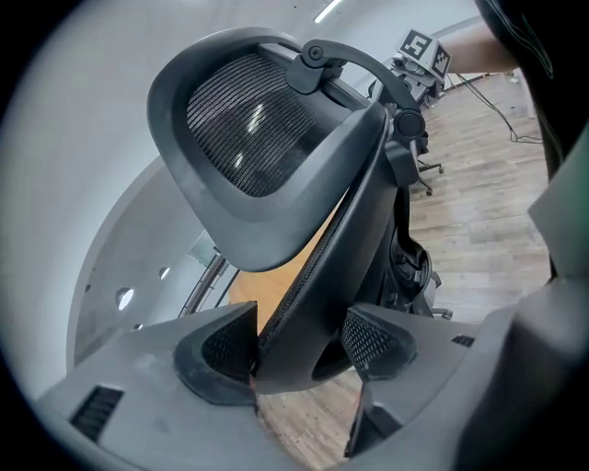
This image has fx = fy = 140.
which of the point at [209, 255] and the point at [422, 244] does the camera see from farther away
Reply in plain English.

The point at [209, 255] is further away.

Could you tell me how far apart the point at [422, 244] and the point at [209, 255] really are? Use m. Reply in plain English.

Somewhere around 7.62 metres.

